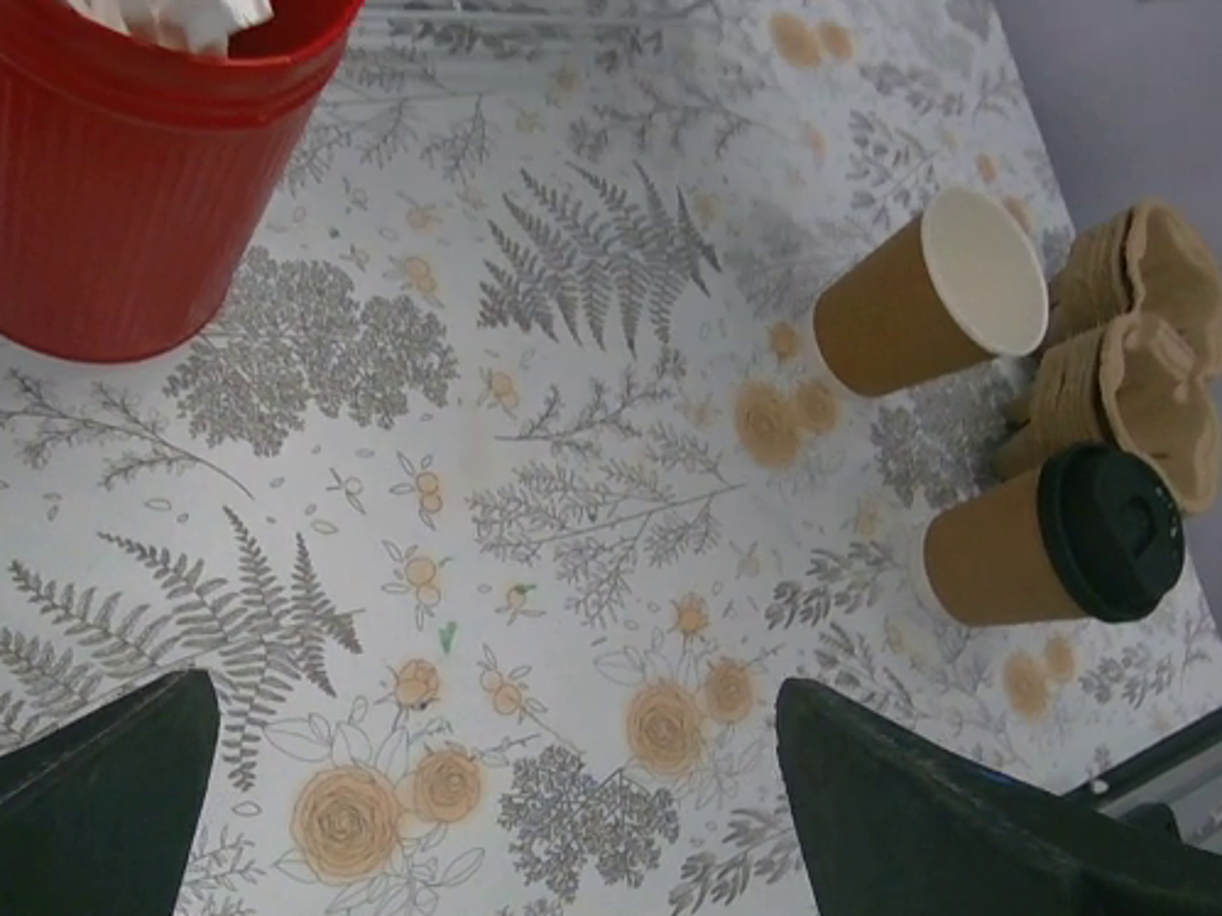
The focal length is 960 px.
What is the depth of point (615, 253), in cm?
46.4
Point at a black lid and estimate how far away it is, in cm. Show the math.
Position in the image: (1113, 527)
Edges: (1075, 446), (1150, 614)
Span in pixels = √((1150 - 1075)² + (614 - 446)²) = 184 px
Real span ≈ 8.4 cm
Distance from the camera = focal length · real span / span in pixels = 960 · 8.4 / 184 = 43.8 cm
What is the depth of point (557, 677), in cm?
39.5
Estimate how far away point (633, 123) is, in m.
0.49
